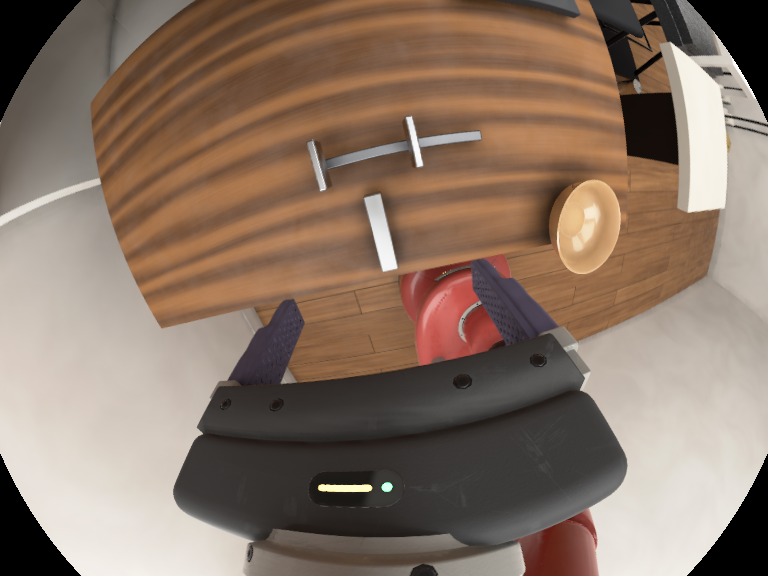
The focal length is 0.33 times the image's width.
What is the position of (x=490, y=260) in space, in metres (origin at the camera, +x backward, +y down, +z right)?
(-0.895, -0.104, 0.404)

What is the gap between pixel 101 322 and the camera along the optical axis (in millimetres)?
363

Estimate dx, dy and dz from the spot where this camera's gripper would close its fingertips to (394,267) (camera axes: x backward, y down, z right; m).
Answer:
(-0.135, -0.027, 0.013)

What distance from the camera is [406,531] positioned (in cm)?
2.8

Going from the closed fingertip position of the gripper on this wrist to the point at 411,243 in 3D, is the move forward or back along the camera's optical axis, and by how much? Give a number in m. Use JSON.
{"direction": "forward", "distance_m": 0.142}

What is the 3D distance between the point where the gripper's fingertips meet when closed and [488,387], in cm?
10.5

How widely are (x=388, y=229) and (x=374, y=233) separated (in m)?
0.016

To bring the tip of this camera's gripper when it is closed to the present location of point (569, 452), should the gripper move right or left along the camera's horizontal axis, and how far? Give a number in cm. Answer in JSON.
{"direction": "right", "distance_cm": 3.6}

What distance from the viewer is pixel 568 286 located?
1.150 meters

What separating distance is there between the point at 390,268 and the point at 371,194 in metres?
0.087

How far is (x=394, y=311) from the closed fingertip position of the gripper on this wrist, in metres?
1.051

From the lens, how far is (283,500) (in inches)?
1.39

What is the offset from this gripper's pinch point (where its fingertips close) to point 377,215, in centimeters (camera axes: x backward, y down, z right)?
(-10.7, -8.0, -0.6)

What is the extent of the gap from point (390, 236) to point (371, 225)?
0.024 meters

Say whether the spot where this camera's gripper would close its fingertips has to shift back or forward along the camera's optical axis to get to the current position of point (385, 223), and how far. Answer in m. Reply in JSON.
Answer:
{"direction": "forward", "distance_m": 0.111}

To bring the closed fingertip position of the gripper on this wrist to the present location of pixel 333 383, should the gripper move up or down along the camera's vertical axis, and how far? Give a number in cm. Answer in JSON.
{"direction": "down", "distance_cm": 2.3}

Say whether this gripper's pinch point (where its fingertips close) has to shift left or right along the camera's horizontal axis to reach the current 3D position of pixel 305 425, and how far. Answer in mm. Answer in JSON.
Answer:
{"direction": "left", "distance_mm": 18}

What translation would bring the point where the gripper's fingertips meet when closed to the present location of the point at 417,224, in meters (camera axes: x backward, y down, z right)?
(-0.132, -0.077, 0.040)

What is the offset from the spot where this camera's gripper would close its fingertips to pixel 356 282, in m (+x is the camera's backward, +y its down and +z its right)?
(-0.166, -0.011, -0.034)

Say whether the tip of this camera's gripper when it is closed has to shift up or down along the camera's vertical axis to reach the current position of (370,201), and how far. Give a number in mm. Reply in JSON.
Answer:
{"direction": "up", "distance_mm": 94}
